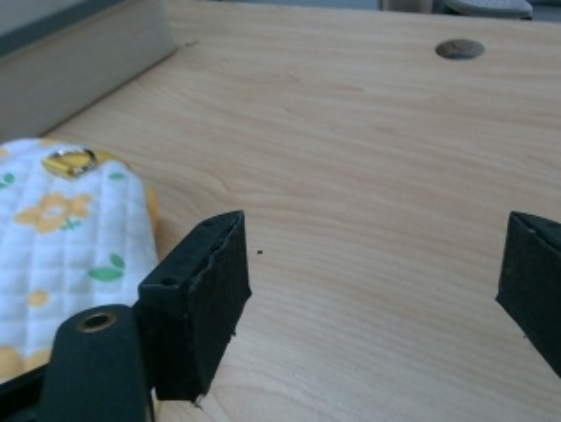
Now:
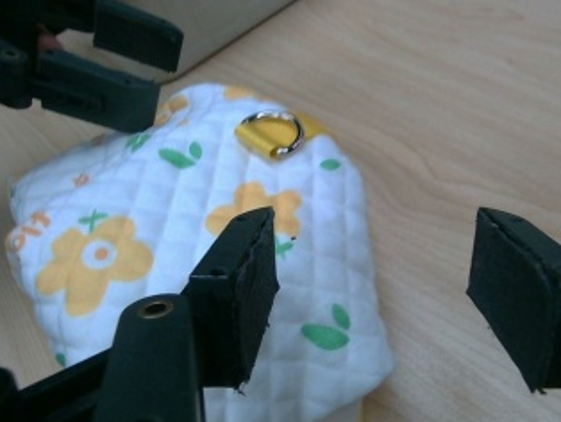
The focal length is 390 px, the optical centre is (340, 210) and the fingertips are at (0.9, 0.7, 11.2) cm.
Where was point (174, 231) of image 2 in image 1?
out of view
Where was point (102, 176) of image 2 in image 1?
out of view
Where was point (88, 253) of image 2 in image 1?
out of view
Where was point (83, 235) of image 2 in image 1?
out of view
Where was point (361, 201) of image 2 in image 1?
[141, 196]
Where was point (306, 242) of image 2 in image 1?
[92, 221]
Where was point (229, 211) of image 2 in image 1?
[36, 210]
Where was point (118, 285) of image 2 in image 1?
out of view
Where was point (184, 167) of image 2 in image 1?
out of view
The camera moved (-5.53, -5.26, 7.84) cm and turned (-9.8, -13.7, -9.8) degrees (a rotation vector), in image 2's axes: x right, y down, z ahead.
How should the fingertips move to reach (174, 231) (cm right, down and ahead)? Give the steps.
In image 1: out of view, so can't triangulate
Depth by eye ≈ 11.6 cm
Right of the camera = (x - centre x) * depth / focal length = (174 - 340) * 11.6 / 390 = -4.9 cm
Down from the camera = (y - centre y) * depth / focal length = (231 - 210) * 11.6 / 390 = 0.6 cm
From the fingertips = (right, down, depth) - fingertips = (-4.9, 0.6, 11.6) - (0.9, 0.7, 11.2) = (-5.8, -0.1, 0.4) cm
Between the fingers? no
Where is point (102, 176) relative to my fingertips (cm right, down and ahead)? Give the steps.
In image 1: out of view, so can't triangulate
Depth by eye ≈ 13.2 cm
Right of the camera = (x - centre x) * depth / focal length = (102 - 340) * 13.2 / 390 = -8.1 cm
Down from the camera = (y - centre y) * depth / focal length = (176 - 210) * 13.2 / 390 = -1.2 cm
From the fingertips = (right, down, depth) - fingertips = (-8.1, -1.2, 13.2) - (0.9, 0.7, 11.2) = (-9.0, -1.9, 2.0) cm
Between the fingers? no
